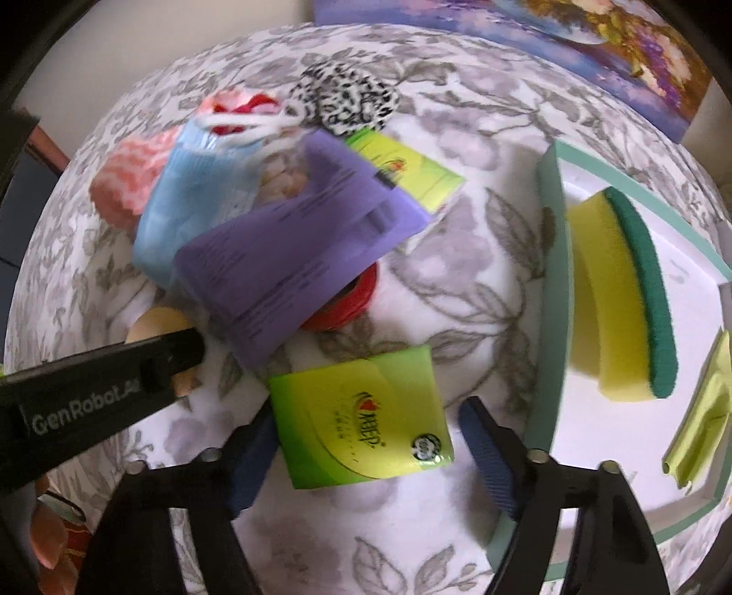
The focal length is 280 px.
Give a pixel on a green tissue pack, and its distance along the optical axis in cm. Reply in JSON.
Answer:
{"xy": [362, 419], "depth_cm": 9.2}

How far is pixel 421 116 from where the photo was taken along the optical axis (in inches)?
5.99

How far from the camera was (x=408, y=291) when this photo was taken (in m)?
0.127

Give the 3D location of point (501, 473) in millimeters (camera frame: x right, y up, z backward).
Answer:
(39, -45, -69)

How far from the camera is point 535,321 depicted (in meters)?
0.120

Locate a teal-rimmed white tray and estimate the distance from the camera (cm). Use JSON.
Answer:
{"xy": [549, 284], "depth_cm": 11.5}

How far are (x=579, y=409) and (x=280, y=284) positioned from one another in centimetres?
14.8

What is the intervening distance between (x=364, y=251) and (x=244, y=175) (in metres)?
0.068

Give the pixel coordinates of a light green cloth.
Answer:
(700, 412)

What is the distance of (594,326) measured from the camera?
0.372ft

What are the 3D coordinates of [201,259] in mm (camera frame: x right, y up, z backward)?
(-66, 25, -94)

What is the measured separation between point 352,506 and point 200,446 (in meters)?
0.083

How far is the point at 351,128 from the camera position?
133 millimetres

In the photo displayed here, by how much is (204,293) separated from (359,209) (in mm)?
68

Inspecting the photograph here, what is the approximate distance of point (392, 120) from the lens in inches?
6.01

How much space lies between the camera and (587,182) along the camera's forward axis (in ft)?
0.411

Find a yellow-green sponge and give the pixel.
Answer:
(618, 293)

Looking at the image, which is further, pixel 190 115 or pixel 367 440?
pixel 190 115

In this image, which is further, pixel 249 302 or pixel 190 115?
pixel 190 115

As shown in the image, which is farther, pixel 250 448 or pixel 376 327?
pixel 376 327

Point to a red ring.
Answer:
[352,302]

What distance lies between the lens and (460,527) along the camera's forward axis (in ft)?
0.333
